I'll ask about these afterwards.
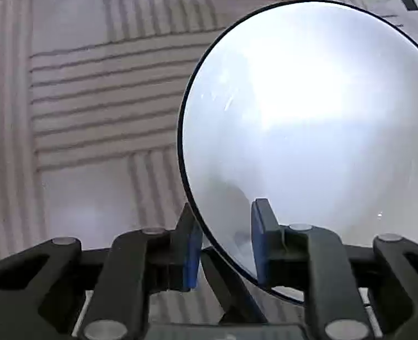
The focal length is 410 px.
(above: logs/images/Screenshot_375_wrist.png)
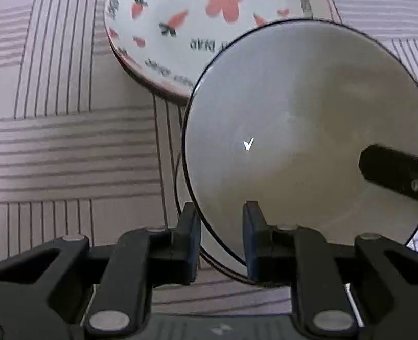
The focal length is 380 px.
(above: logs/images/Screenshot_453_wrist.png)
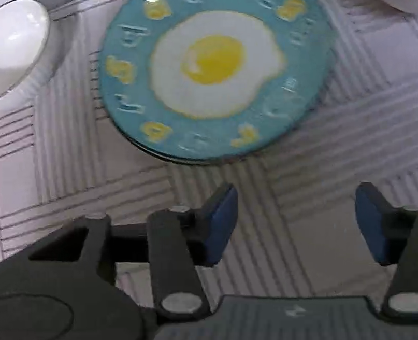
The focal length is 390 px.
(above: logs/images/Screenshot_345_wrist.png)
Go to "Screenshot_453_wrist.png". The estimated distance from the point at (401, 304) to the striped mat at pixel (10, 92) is 34.2 centimetres.
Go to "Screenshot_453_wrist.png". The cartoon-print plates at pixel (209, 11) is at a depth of 32.7 centimetres.
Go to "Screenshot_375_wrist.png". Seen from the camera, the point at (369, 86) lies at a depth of 17.9 centimetres.
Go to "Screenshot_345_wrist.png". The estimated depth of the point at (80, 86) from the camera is 34.9 centimetres.
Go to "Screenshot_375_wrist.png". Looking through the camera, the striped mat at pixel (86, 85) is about 24.6 centimetres away.
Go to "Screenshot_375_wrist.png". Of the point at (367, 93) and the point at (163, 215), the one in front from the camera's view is the point at (367, 93).
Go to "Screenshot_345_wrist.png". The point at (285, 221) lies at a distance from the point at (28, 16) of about 30.2 centimetres.
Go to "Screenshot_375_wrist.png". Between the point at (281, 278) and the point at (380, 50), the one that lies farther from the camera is the point at (380, 50).
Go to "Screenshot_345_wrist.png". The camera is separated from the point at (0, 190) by 33.1 centimetres.
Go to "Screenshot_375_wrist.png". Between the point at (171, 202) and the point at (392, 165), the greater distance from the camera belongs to the point at (171, 202).
